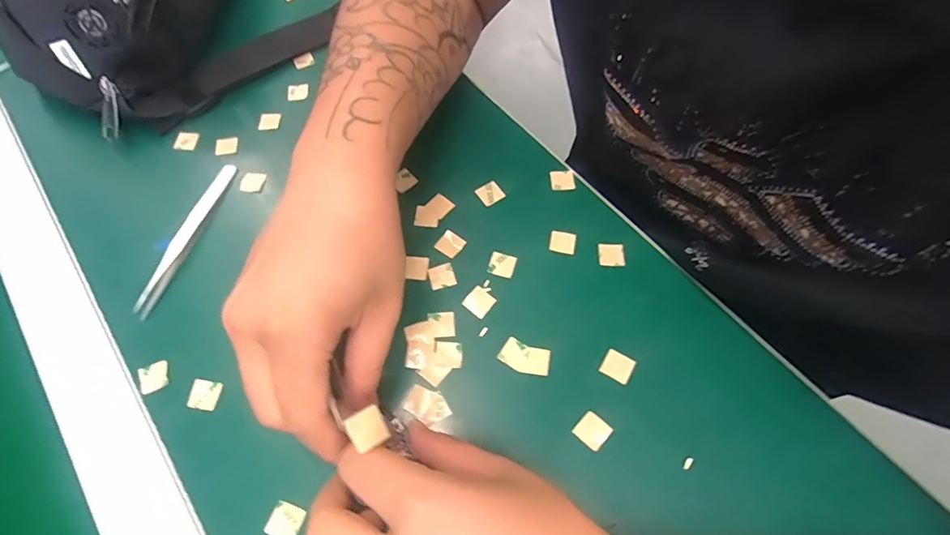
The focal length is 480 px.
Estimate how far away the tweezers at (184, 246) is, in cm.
31.4
